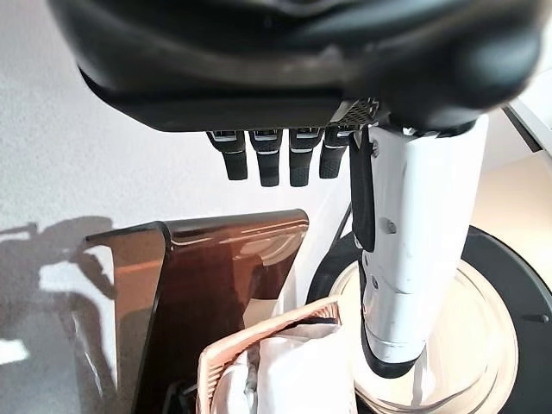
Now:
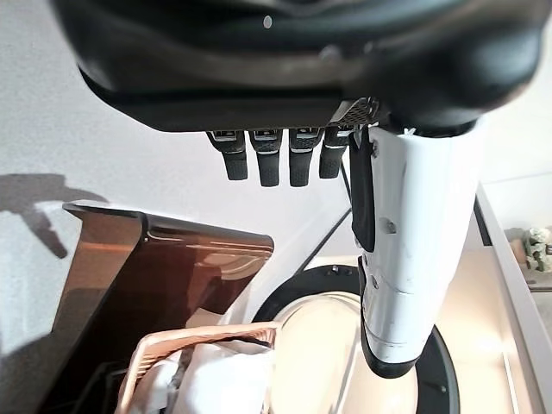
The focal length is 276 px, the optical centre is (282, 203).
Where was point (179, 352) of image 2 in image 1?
[245, 352]
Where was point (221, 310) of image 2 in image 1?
[273, 296]
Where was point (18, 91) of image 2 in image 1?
[3, 137]
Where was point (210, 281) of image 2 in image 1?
[253, 271]
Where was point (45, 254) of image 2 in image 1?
[87, 289]
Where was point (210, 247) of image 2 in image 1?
[242, 237]
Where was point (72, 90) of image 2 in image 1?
[55, 120]
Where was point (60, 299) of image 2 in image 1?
[115, 328]
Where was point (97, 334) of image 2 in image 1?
[158, 354]
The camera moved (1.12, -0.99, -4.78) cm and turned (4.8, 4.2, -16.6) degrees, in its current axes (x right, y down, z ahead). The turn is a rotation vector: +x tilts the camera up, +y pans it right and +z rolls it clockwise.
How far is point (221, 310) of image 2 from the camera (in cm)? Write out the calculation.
In image 1: (273, 296)
Lens distortion: small
With the camera's turn undone = (273, 296) rotated by (-4.8, -4.2, 16.6) degrees = (222, 313)
Shift in y = 313 - 310 = 3 px, too small to triangulate
Depth ≈ 60.5 cm
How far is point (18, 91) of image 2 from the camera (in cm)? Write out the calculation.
In image 1: (3, 137)
Lens distortion: small
With the camera's turn undone = (3, 137) rotated by (-4.8, -4.2, 16.6) degrees = (-2, 74)
Shift in x = -2 - 18 = -20 px
Pixels from centre = -2 - 282 = -284 px
Depth = (focal length * move right - pixels from centre * move ahead) / shift = (276 * 1.12 - (-284) * (-4.78)) / (-20) = (309.12 - 1357.52) / (-20) = -1048.4 / (-20) = 52.4 cm
